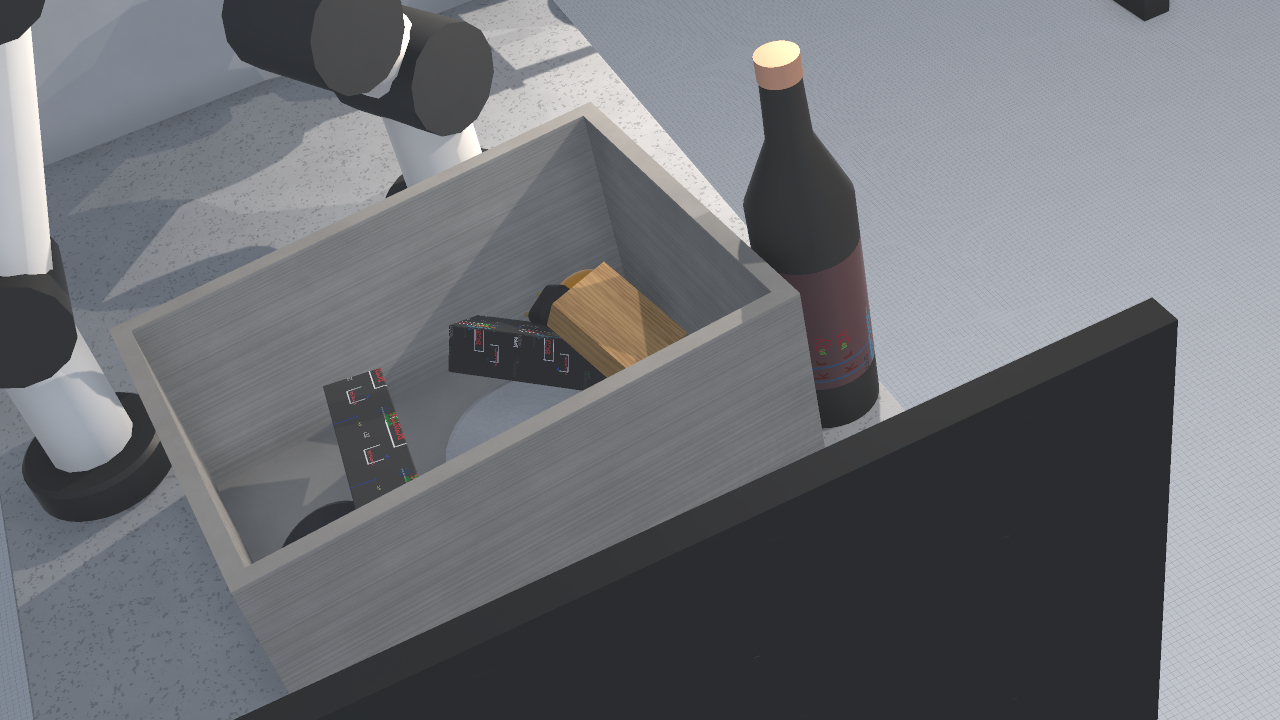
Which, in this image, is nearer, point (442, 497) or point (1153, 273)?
point (442, 497)

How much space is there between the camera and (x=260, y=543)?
3.912ft

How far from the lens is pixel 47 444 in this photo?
122.7 centimetres

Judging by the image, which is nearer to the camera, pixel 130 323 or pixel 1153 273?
pixel 130 323

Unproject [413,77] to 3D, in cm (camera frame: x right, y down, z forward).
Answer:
(-18.2, -22.7, 127.7)

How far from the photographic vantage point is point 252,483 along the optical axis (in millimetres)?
1242

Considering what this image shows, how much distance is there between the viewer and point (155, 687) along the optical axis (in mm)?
1113

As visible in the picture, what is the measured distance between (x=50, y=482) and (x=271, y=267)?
26.2 cm

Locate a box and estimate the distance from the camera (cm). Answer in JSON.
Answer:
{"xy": [369, 436], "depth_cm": 109.2}

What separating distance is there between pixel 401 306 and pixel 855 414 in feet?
1.189

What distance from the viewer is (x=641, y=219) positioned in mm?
1217

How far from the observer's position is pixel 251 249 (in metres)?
1.478

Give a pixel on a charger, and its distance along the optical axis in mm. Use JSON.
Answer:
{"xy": [545, 303], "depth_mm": 1194}

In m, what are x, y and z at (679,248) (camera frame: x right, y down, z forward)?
(0.029, -0.082, 1.166)

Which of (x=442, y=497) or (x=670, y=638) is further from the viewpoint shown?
(x=442, y=497)

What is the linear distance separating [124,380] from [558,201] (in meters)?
0.423

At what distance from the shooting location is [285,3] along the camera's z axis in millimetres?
1195

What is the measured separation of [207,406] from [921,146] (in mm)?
1894

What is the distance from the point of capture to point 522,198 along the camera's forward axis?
1.241 m
